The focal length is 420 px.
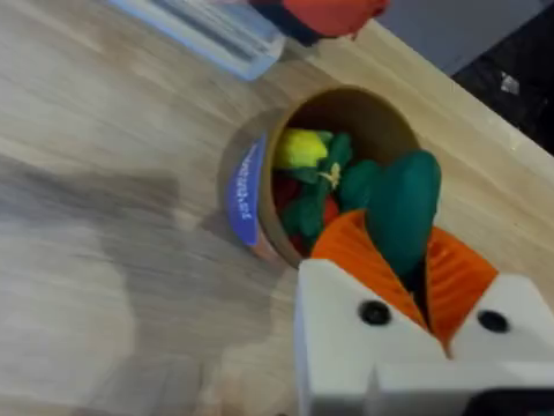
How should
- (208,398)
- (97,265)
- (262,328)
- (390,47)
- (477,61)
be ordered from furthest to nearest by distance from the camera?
(477,61) → (390,47) → (262,328) → (208,398) → (97,265)

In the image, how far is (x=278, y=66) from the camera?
1.259ft

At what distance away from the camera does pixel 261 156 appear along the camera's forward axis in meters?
0.27

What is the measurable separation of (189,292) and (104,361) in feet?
0.24

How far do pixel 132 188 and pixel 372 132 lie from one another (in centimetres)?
19.0

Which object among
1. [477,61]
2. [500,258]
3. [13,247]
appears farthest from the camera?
[477,61]

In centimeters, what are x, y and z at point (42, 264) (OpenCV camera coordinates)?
(-15.4, 3.7, 27.9)

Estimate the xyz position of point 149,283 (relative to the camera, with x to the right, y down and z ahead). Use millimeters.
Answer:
(-93, 56, 310)

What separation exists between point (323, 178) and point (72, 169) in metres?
0.17

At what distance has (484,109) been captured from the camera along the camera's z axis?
0.52m

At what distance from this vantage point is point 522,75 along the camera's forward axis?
84.34 inches

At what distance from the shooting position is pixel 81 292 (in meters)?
0.29

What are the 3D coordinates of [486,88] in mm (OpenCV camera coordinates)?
(1002, -571, 1996)

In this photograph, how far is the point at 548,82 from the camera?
225.1 centimetres

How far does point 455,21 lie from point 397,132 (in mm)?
1421

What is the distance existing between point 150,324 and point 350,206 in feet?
0.56

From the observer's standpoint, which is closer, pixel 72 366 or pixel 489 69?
pixel 72 366

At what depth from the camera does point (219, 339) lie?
0.33 m

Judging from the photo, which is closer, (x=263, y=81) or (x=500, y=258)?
(x=263, y=81)

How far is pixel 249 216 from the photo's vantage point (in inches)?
11.41

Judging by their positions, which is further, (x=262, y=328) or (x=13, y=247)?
(x=262, y=328)

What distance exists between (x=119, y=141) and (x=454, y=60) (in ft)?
5.51

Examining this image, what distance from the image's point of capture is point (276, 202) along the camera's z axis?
12.32 inches
